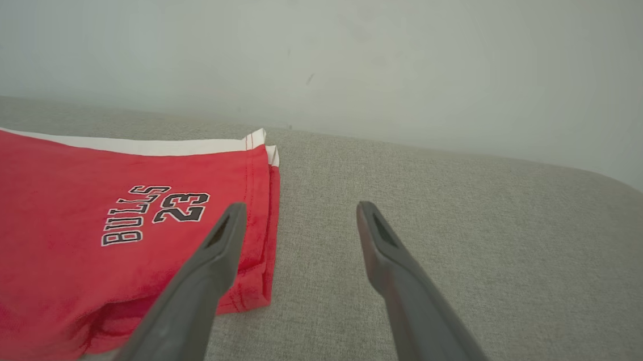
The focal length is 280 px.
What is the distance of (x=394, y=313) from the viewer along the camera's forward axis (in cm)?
7.2

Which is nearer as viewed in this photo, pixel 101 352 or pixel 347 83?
pixel 101 352

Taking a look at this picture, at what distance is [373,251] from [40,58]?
641 millimetres

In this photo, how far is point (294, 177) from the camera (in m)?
0.240

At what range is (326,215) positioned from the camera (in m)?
0.212

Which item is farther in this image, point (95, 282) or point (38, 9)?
point (38, 9)

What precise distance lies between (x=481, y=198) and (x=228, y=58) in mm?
369

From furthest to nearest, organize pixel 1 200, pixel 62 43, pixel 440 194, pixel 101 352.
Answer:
pixel 62 43, pixel 440 194, pixel 1 200, pixel 101 352

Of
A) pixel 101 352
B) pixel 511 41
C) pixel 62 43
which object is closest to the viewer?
pixel 101 352

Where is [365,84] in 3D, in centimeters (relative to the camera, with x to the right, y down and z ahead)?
(6.4, -13.8, 40.4)

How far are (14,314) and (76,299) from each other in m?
0.030

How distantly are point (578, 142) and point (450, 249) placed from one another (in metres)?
0.380

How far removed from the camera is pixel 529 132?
42.1cm

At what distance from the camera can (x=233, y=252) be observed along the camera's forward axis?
3.41 inches

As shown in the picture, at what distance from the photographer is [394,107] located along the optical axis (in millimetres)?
423

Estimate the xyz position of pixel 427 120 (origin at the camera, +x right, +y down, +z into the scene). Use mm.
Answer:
(162, -91, 431)

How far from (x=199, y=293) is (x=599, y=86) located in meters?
0.515

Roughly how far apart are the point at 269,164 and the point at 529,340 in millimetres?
211

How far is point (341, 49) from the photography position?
1.227 ft

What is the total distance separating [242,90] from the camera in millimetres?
433

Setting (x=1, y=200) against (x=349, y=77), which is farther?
(x=349, y=77)

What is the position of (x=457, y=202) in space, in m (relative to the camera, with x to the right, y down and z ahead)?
(0.115, 0.019, 0.242)

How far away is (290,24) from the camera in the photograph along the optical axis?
358mm
